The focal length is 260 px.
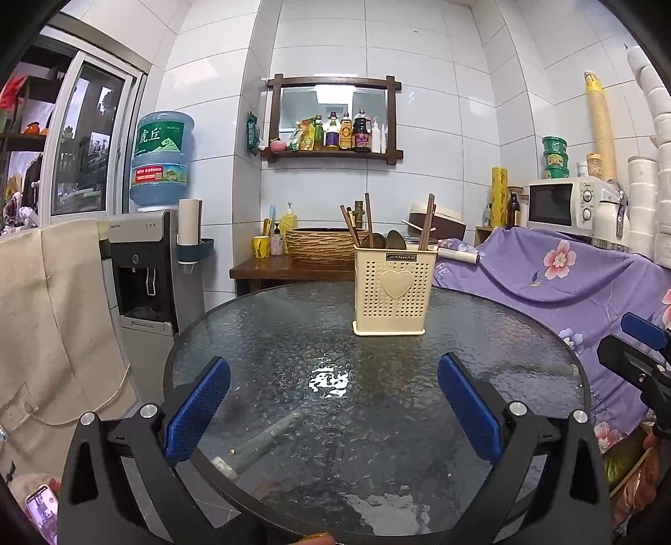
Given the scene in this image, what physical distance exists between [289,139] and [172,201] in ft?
2.525

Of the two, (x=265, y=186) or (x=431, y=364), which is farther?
(x=265, y=186)

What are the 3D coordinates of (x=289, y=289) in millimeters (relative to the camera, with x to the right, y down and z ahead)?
(-132, 21, 740)

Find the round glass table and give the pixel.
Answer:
(293, 335)

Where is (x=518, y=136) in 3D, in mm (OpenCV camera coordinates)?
(1090, -869, 1052)

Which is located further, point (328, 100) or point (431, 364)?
point (328, 100)

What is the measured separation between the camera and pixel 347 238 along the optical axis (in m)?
1.010

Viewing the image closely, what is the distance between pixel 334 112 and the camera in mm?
1196

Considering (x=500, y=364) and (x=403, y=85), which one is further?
(x=403, y=85)

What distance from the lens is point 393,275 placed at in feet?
1.392

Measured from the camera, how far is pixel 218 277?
3.489 feet

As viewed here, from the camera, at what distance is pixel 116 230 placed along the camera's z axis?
709 mm

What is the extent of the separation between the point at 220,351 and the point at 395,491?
12.92 inches

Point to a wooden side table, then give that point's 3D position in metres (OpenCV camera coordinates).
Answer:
(289, 268), at (-0.181, -0.054, 1.020)

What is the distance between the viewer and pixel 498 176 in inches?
45.40

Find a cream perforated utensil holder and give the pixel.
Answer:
[393,290]

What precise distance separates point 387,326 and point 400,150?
122.3 cm

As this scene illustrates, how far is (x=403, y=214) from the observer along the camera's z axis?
1.396 m

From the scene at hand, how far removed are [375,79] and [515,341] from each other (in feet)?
4.936

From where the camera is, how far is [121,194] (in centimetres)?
80.0

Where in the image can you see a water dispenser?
(146, 268)

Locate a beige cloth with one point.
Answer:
[46, 310]
